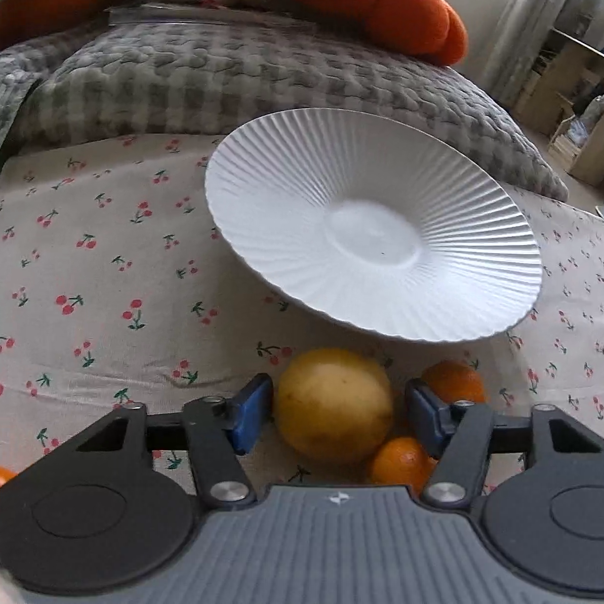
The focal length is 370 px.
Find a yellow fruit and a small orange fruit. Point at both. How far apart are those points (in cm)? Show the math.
Yellow fruit: at (331, 399), depth ≈ 13.1 cm
Small orange fruit: at (452, 380), depth ≈ 15.4 cm
Offset across the image ≈ 5.3 cm
Depth offset = 15.4 - 13.1 = 2.3 cm
Total distance = sqrt(offset across the image^2 + depth offset^2) = sqrt(5.3^2 + 2.3^2) = 5.8 cm
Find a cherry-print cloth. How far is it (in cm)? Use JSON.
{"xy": [101, 286], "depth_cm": 16.9}
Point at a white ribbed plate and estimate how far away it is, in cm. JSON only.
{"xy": [373, 223], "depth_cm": 24.4}
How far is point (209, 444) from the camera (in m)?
0.08
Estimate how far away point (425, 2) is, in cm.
31.2
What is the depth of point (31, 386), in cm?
12.5
